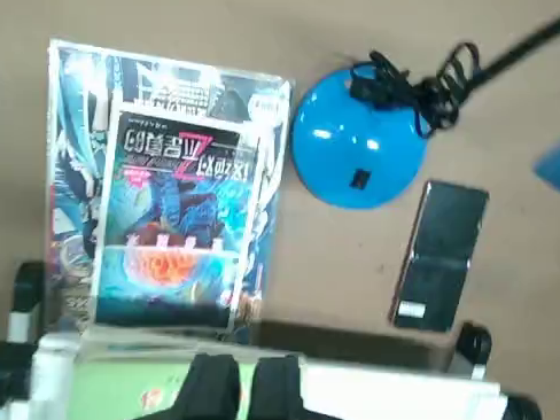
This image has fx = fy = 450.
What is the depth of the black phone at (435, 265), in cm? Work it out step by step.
Actual span ~ 16.5 cm
Endpoints: (418, 329), (458, 185)
Span in the image = sqrt((458 - 418)**2 + (329 - 185)**2) = 149 px
Depth = focal length * actual span / span in the image = 450 * 16.5 / 149 = 49.8 cm
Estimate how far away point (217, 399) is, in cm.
11.4
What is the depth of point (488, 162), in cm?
47.3
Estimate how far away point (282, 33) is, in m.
0.409
